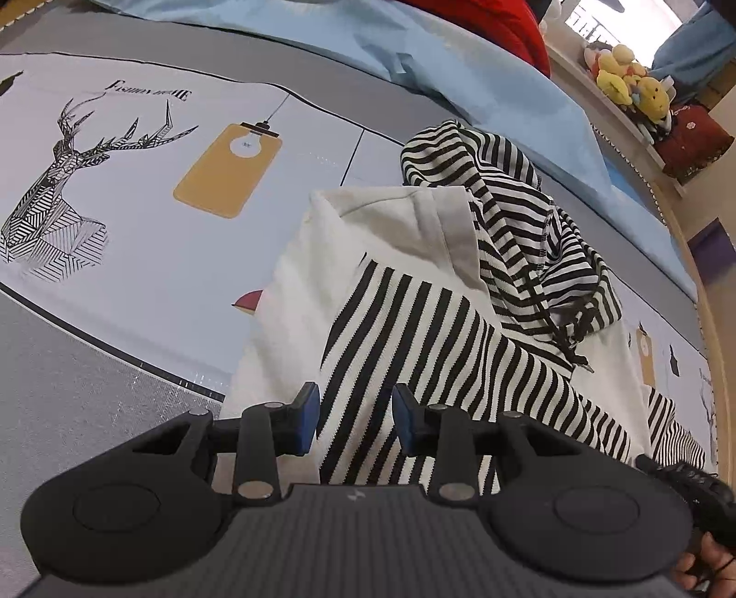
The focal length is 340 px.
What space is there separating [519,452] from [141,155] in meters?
0.349

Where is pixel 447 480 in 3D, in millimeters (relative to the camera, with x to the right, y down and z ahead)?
(19, 35, 65)

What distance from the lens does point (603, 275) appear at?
0.296m

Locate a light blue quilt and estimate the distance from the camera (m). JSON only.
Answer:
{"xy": [460, 60], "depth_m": 0.455}

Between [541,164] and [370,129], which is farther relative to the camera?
[541,164]

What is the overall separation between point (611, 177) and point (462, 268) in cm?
79.0

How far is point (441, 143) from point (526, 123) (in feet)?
0.958

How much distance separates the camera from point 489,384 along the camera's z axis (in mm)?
245

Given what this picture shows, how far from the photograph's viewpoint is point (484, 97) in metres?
0.482

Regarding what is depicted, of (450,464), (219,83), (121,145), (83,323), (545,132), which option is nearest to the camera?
(450,464)

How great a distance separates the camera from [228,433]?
89 millimetres

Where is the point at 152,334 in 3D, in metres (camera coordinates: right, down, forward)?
(-0.138, 0.015, 0.204)

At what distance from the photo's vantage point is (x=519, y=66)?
0.447 m

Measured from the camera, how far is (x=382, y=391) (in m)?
0.210

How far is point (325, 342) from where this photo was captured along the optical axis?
0.217 m

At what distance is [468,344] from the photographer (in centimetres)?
23.8

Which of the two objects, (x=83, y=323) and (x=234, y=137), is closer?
(x=83, y=323)

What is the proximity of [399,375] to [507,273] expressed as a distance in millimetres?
145
